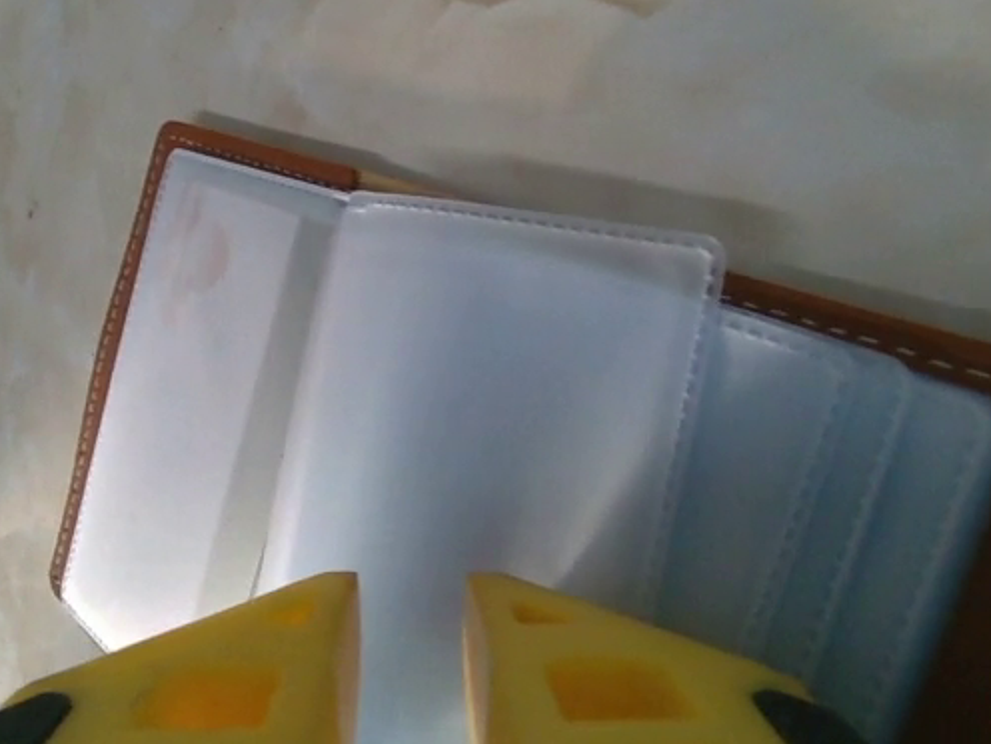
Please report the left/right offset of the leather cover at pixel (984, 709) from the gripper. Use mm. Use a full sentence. The TCP must translate sideways to align with the leather cover at pixel (984, 709), by 51 millimetres right.
